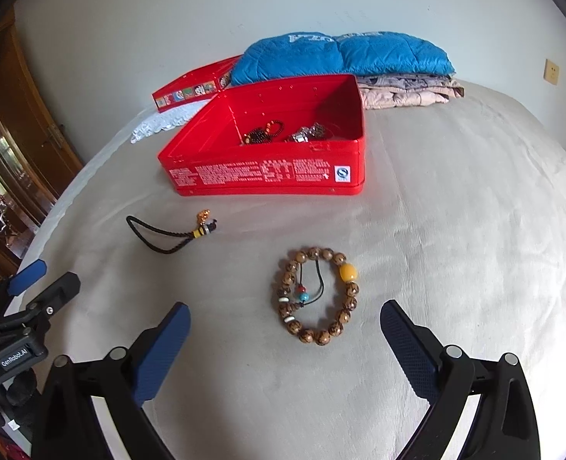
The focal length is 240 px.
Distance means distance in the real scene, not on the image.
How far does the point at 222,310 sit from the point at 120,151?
0.603 meters

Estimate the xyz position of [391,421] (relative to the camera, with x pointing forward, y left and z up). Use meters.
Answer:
(0.110, -0.075, -0.132)

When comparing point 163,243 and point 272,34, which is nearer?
point 163,243

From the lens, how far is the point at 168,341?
0.078 metres

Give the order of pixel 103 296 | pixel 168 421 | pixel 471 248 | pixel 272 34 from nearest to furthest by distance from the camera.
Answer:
1. pixel 168 421
2. pixel 471 248
3. pixel 103 296
4. pixel 272 34

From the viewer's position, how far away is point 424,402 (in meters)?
0.112

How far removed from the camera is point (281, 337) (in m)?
0.169

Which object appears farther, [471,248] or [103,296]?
[103,296]

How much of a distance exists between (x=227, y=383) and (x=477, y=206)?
304mm

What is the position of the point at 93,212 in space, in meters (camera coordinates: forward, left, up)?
(0.360, 0.379, 0.038)

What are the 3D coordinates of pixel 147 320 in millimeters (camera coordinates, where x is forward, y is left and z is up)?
(198, 137, -90)

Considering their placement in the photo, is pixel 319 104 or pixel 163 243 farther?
pixel 319 104

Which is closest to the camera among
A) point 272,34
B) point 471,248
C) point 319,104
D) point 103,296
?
point 471,248

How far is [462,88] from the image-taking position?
314mm

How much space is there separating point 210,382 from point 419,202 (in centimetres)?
26.0

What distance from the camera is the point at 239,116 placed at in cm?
43.2

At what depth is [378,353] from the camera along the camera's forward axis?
0.145 meters

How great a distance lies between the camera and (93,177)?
0.480 metres

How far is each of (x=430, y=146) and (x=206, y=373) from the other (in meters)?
0.377

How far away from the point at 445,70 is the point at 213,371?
57.6cm

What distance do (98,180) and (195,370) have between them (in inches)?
21.52

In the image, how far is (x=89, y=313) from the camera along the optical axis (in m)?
0.215

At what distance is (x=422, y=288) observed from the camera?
0.545 ft
